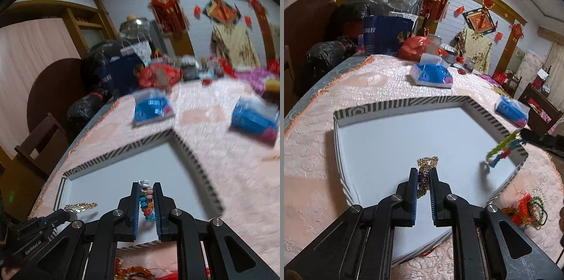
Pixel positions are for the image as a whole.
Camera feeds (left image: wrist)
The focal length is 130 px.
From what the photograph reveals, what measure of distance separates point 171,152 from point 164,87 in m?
0.44

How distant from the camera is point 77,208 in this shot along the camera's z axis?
0.19 m

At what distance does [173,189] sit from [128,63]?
0.73 m

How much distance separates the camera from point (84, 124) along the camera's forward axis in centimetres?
83.5

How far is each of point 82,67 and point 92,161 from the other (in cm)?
131.6

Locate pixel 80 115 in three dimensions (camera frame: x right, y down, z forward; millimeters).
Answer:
(-384, -163, 798)

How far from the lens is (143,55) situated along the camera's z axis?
0.85 meters

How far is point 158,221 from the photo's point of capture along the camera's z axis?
0.07 metres

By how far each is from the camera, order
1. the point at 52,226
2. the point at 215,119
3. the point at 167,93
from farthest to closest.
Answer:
the point at 167,93 → the point at 215,119 → the point at 52,226

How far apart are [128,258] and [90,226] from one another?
0.525 feet

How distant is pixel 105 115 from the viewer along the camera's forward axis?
2.193 ft

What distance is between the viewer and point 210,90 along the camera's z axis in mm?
501

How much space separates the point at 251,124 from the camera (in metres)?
0.23

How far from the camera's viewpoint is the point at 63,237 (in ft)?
0.15

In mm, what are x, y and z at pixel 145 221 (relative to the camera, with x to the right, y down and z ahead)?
(8, 135, 191)

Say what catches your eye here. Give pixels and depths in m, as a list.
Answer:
- box (120, 170): 0.309 m

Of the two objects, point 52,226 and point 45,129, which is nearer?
point 52,226

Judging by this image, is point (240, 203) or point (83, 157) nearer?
point (240, 203)
